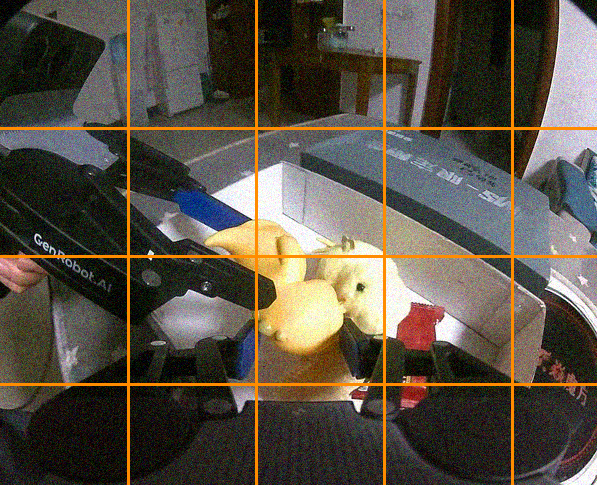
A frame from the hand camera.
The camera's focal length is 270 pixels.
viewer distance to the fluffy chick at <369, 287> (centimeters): 17
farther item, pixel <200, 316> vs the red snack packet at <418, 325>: pixel <200, 316>
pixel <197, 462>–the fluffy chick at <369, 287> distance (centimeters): 15
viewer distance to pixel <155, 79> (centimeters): 260
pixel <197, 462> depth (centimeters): 4
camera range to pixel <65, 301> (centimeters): 22
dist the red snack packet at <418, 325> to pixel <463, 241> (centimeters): 9
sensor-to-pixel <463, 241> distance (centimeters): 20
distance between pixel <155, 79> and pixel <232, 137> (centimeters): 175
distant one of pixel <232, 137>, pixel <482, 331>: pixel <232, 137>
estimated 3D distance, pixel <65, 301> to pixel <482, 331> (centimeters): 42
